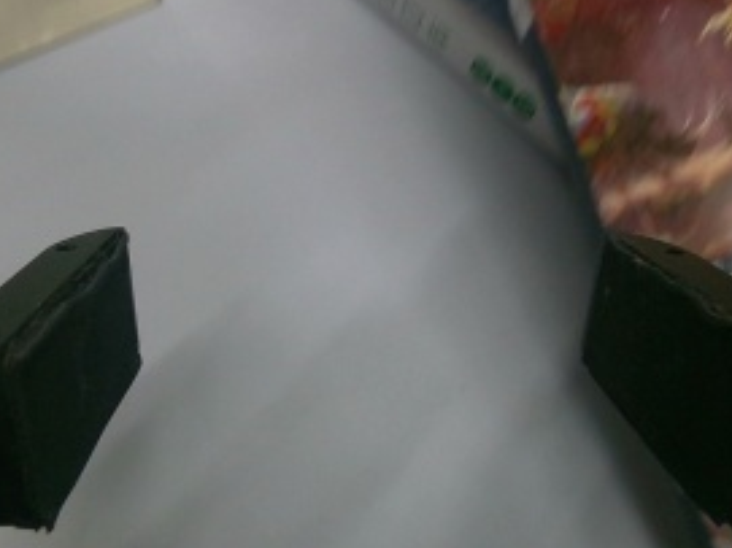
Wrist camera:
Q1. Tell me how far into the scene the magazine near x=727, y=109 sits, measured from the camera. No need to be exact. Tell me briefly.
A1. Its depth is about 11 cm.

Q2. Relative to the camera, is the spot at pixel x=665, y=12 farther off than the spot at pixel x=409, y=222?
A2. No.

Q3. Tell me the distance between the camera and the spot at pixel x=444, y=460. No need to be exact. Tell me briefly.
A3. 12 cm.

